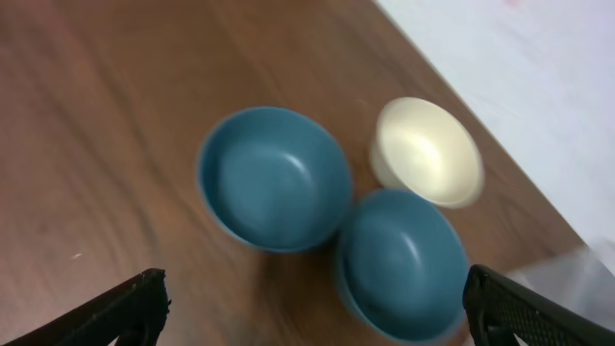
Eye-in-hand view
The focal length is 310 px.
the blue-grey bowl @ (274, 178) offset from gripper (L/R)	Left: 4.5 centimeters.
the blue-grey bowl @ (274, 178) distance along gripper axis	28.4 centimeters.
